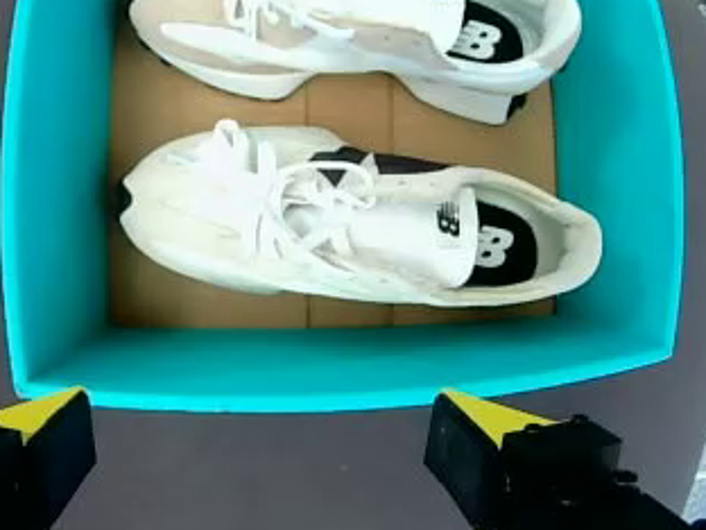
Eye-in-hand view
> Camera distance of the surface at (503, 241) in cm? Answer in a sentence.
The estimated depth of the surface at (503, 241) from the camera is 31.7 cm.
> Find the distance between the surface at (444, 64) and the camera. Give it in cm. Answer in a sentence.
The range from the camera to the surface at (444, 64) is 24.1 cm.
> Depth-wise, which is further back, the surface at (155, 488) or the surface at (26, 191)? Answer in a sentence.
For the surface at (155, 488) versus the surface at (26, 191), the deeper object is the surface at (155, 488).
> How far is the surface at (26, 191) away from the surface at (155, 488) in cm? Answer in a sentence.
The segment joining the surface at (26, 191) and the surface at (155, 488) has a length of 26.9 cm.
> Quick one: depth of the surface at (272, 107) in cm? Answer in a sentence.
The photo places the surface at (272, 107) at a depth of 32.0 cm.
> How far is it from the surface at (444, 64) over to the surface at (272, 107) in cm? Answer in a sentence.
The distance from the surface at (444, 64) to the surface at (272, 107) is 13.4 cm.
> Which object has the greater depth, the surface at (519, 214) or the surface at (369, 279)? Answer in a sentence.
Of the surface at (519, 214) and the surface at (369, 279), the one sitting further away is the surface at (519, 214).
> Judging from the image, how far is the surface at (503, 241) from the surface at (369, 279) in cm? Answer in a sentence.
Taking depth into account, the surface at (503, 241) and the surface at (369, 279) are 12.3 cm apart.
